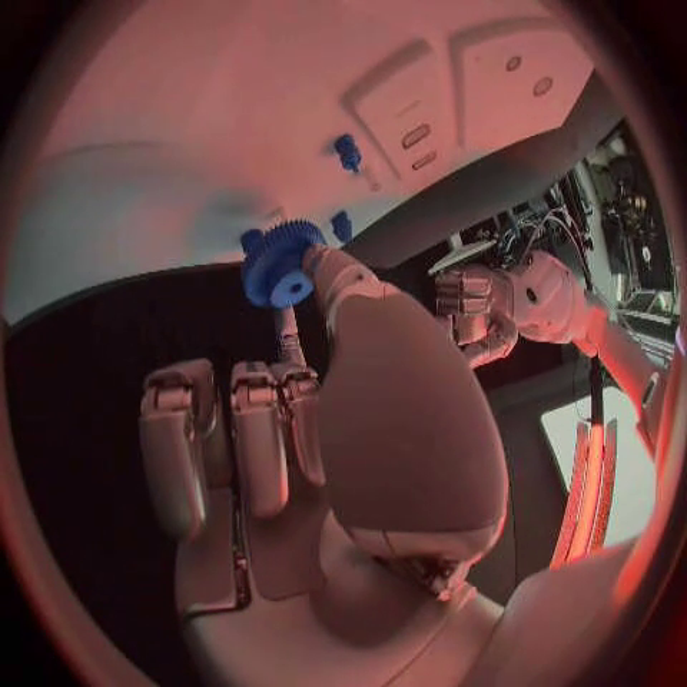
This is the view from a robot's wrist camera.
I'm trying to figure out how much farther back the spot at (414, 146) is than the spot at (271, 145). Any idea, in centimeters? Just the number. 2.8
I'm trying to figure out how much farther back the spot at (470, 252) is than the spot at (286, 139). Any idea, in centimeters? Just the number. 106.0
I'm trying to figure out how much farther back the spot at (461, 252) is than the spot at (209, 186). Any idea, in centimeters? Just the number. 112.0
What is the distance between the spot at (414, 146) and the spot at (286, 139), measured point to point, in centimeters? Just the number. 9.7
Distance of the spot at (461, 241) from camera < 200 centimeters? Yes or no? Yes
How far is the spot at (470, 252) to the spot at (461, 241), in centimeters? Just the number. 17.7
Estimate, in the real 3D scene, the distance from the spot at (271, 145) to the spot at (209, 186). (in centimeters) Just the number. 4.2
